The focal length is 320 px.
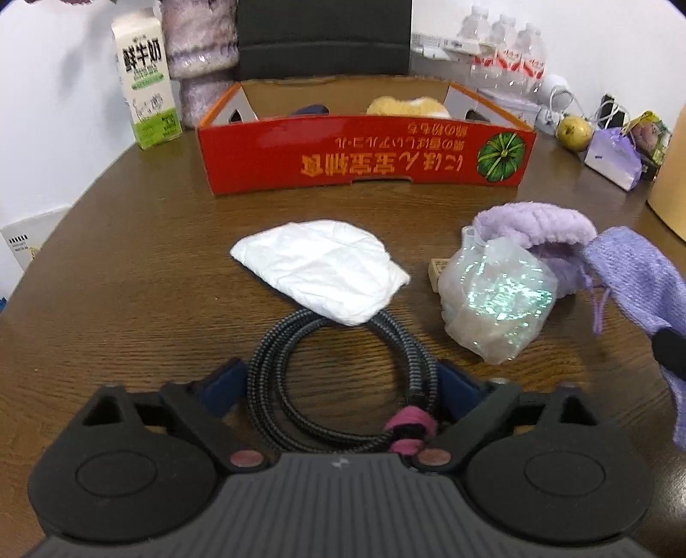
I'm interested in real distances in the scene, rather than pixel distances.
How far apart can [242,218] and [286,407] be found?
17.1 centimetres

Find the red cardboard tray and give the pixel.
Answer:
[365,161]

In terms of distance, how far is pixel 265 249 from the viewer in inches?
7.75

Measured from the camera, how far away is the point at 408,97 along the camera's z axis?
42.3 centimetres

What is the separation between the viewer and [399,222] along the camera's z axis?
25.1 centimetres

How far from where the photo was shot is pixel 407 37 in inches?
14.01

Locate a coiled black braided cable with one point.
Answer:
(343, 378)

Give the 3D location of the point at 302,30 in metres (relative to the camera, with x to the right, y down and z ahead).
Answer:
(-0.057, -0.368, 0.350)

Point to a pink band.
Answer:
(410,415)

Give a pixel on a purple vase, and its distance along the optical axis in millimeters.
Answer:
(201, 56), 345 millimeters

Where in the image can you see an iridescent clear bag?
[497, 295]

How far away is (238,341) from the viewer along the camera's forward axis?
0.172 m

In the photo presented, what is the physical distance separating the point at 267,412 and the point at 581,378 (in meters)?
0.181

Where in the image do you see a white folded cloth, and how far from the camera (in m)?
(319, 268), 0.175 m

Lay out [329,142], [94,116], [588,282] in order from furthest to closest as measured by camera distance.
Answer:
[94,116]
[329,142]
[588,282]

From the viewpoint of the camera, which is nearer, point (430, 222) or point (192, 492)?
point (192, 492)

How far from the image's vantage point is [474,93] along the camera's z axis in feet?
1.158

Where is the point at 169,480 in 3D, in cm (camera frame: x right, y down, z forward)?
(-3.3, 3.7, 4.7)

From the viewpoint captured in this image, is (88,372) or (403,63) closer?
(88,372)

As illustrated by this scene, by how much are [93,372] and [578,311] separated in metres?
0.332

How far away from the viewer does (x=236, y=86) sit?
355 mm

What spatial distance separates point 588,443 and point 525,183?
349 mm

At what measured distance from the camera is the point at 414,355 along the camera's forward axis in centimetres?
14.9
